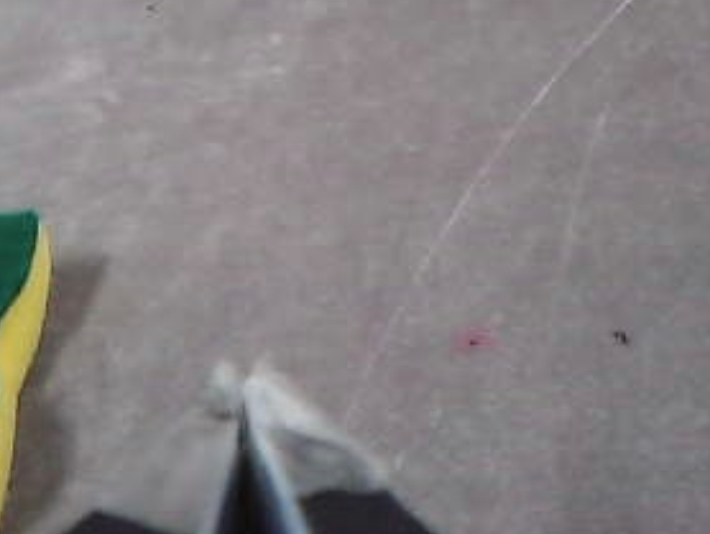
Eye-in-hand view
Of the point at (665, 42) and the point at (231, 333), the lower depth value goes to the point at (231, 333).
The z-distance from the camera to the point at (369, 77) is 0.427 metres.
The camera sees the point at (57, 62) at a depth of 0.482 metres.
